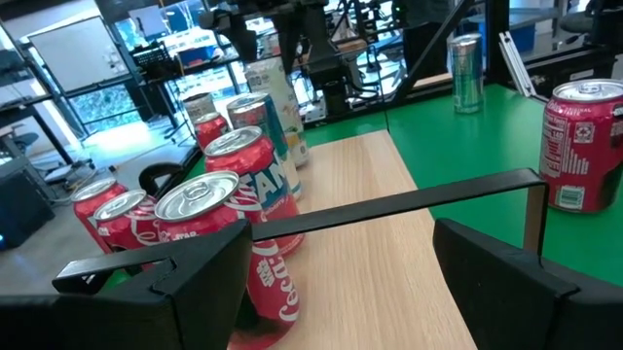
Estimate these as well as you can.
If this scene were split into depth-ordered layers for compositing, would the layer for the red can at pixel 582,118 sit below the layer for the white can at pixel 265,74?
No.
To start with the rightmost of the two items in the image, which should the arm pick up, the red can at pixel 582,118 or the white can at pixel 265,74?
The red can.
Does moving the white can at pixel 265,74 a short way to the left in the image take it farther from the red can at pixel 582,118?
Yes.
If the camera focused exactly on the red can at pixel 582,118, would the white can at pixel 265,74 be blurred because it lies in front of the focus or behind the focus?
Behind the focus.
